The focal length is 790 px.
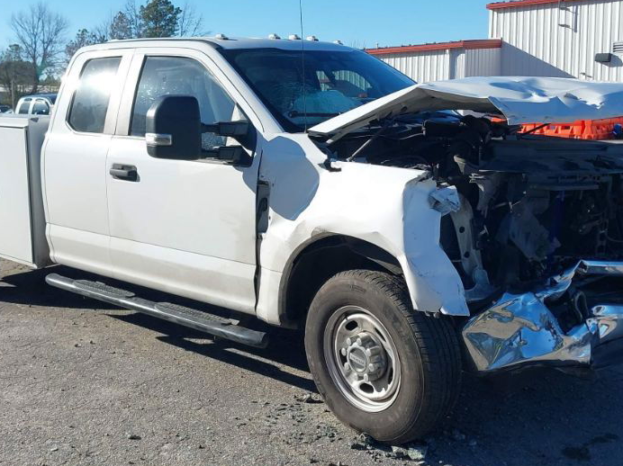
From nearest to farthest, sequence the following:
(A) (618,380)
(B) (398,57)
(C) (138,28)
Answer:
(A) (618,380) → (C) (138,28) → (B) (398,57)

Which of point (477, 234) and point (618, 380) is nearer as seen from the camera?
point (477, 234)

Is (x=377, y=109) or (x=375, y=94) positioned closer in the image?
(x=377, y=109)

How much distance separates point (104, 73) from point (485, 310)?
133 inches

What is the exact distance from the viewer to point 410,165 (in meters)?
4.38

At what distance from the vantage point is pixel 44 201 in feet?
19.8

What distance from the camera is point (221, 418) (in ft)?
14.8

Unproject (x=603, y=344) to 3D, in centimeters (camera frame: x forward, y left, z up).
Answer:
(395, -141, -53)

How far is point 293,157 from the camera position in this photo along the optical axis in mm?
4393

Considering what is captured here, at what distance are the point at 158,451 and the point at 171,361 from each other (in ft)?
4.41

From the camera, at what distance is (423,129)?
4.63 meters

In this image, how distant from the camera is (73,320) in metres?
6.41

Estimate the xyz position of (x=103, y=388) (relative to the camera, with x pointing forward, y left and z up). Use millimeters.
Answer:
(4972, 1295, -967)

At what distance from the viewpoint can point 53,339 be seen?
234 inches

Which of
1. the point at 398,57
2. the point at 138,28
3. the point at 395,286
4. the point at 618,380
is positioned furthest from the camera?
the point at 398,57

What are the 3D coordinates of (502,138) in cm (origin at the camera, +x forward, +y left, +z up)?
(503, -120, 60)

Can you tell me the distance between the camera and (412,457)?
409 centimetres

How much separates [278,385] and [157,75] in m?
2.22

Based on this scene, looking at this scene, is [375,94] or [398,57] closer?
[375,94]

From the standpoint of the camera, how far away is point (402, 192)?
3.82 metres

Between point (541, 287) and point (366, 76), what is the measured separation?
225 centimetres

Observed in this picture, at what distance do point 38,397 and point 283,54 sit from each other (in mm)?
2690

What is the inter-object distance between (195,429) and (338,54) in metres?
2.82
